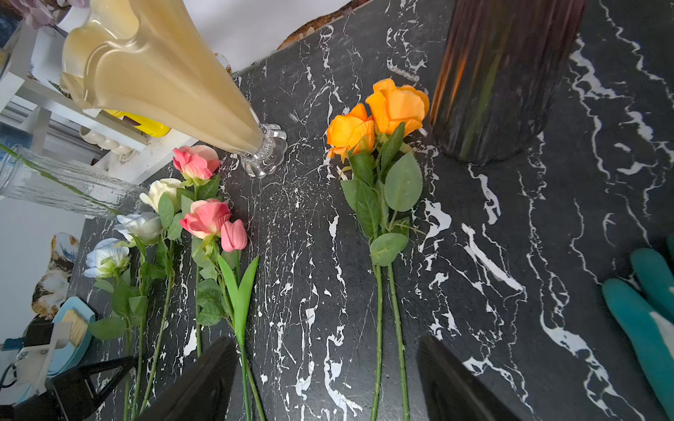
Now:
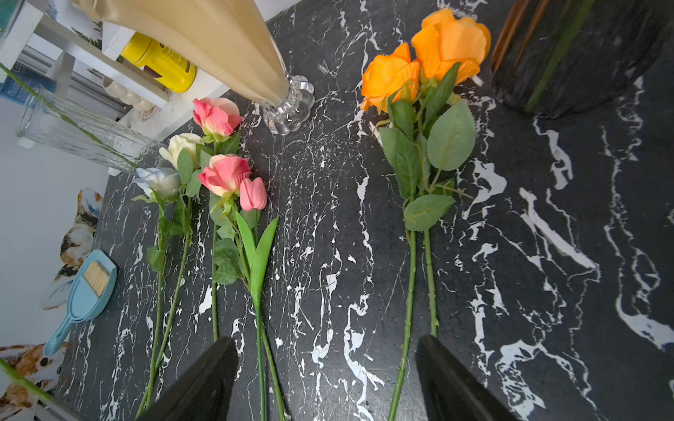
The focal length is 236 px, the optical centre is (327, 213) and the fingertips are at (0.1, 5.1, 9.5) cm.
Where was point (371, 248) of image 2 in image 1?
[344, 282]
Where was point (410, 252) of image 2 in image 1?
[377, 284]
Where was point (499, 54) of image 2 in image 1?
[434, 113]
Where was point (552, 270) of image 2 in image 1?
[491, 294]
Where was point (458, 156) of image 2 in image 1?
[410, 199]
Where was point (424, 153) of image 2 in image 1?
[383, 197]
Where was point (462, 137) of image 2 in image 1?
[412, 183]
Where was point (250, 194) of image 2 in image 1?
[231, 236]
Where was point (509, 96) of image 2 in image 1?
[447, 146]
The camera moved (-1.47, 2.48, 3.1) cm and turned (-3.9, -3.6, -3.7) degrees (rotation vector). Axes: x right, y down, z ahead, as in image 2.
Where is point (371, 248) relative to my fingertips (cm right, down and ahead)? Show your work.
Match in image 1: (344, 282)
Lens distortion: small, but non-square pixels can throw off triangulation
Depth ≈ 26.5 cm
Right of the camera ≈ 5.0 cm
Down from the camera ≈ 3.7 cm
From the fingertips = (right, down, depth) − fingertips = (5.0, 3.7, 26.5) − (0.1, 5.1, 9.5) = (4.9, -1.4, 17.0) cm
Between the fingers? no
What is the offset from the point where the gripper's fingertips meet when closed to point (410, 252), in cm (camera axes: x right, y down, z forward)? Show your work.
Match in image 1: (377, 284)
Lens distortion: small
With the camera's turn undone = (377, 284) rotated by (3.9, 3.6, 3.7) degrees = (387, 271)
Disparity in x = 387 − 410 = -23 px
Pixels from centre = 387 − 327 = 60 px
Depth = (focal length × move right − pixels from centre × move ahead) ÷ disparity = (236 × (-1.47) − 60 × 3.1) ÷ (-23) = (-346.92 − 186) ÷ (-23) = -532.92 ÷ (-23) = 23.2 cm
Right of the camera ≈ 8.2 cm
Down from the camera ≈ 3.6 cm
From the fingertips = (right, down, depth) − fingertips = (8.2, 3.6, 23.2) − (0.1, 5.1, 9.5) = (8.1, -1.5, 13.7) cm
Between the fingers? no
